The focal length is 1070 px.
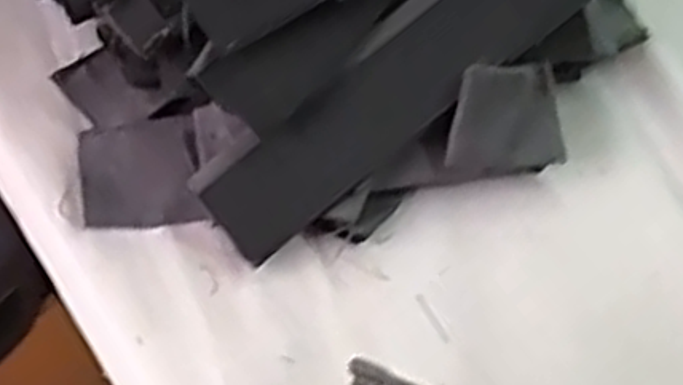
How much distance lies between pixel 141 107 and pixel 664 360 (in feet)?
0.771

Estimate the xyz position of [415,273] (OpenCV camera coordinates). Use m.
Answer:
(0.030, 0.033, 0.432)

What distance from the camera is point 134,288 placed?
1.393ft

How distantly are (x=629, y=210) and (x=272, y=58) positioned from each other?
0.162m

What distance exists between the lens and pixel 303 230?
0.430 metres

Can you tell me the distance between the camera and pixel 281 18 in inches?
16.36

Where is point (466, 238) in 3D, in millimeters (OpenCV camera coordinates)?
(52, 19, 440)

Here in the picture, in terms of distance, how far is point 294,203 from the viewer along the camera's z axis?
0.423 meters

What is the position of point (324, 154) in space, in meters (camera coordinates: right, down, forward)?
(-0.007, -0.015, 0.424)

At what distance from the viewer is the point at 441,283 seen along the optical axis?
42.9 centimetres

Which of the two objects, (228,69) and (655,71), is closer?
(228,69)

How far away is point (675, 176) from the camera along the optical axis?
456 millimetres

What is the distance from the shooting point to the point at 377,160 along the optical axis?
1.407ft

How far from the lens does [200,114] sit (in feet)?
1.444

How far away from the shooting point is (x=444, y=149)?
44.0cm

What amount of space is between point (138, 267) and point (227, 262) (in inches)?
1.42

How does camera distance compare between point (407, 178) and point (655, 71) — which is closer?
point (407, 178)

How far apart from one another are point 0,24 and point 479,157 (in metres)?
0.222

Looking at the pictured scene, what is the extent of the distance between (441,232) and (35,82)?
18.7 cm

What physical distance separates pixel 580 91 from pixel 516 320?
120mm

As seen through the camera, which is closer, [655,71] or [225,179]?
[225,179]
